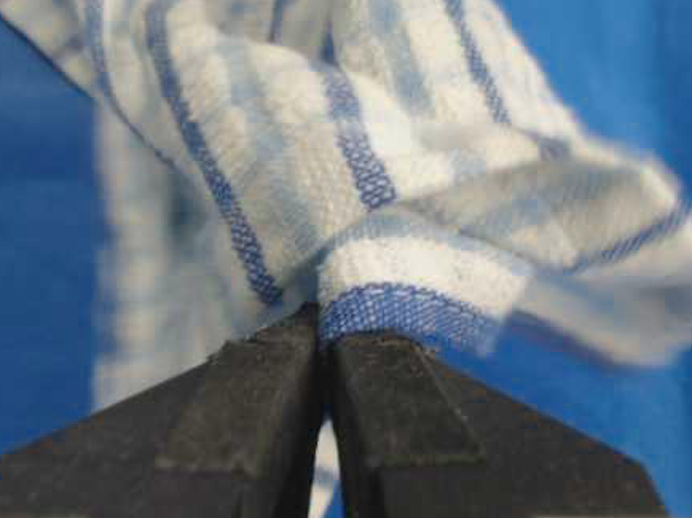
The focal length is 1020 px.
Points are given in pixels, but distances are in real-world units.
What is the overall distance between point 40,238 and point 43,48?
5.5 centimetres

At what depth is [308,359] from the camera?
0.14 meters

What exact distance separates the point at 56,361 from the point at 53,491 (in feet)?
0.62

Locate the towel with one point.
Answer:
(351, 158)

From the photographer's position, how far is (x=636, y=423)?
0.27 metres

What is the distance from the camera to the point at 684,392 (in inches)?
10.78

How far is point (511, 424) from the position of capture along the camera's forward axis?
10.4 cm

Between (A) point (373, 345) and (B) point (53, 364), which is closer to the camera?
(A) point (373, 345)

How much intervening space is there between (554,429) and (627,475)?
0.043ft

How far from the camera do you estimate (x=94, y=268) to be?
27.8cm

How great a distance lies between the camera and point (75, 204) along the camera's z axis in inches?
11.14

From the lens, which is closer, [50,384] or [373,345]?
[373,345]

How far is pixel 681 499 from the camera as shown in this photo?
0.27 meters

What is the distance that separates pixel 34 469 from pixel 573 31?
24.9 centimetres

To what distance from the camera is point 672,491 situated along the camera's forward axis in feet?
0.87

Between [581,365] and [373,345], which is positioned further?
[581,365]

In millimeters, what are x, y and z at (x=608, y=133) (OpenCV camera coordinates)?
(76, -36, 296)

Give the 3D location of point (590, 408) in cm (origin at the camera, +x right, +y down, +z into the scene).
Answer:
(6.5, 4.0, 27.2)
